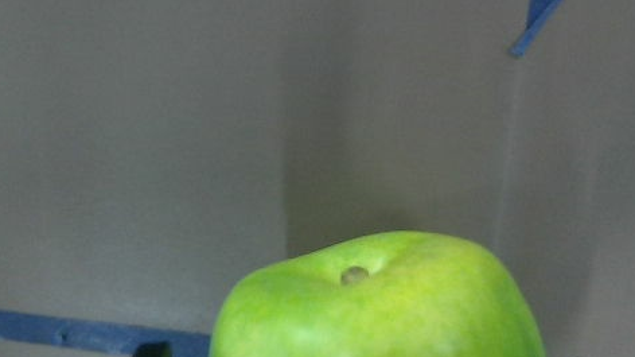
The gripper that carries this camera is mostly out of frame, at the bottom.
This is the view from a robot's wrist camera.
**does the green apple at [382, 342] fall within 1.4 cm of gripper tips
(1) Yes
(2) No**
2

